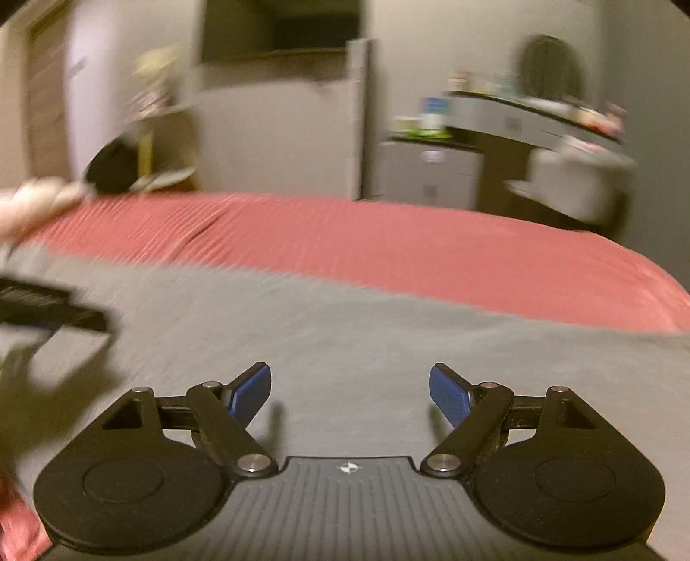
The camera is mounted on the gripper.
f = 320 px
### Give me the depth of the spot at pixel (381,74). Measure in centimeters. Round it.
144 cm from the camera.

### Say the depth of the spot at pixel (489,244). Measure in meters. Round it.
0.41 m.

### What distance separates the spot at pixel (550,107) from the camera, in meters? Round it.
Maybe 1.10 m.

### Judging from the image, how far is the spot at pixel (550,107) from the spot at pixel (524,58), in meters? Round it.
0.44 m

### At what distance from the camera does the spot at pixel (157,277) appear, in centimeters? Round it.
31 cm, roughly.

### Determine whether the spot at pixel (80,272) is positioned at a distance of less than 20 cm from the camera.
No

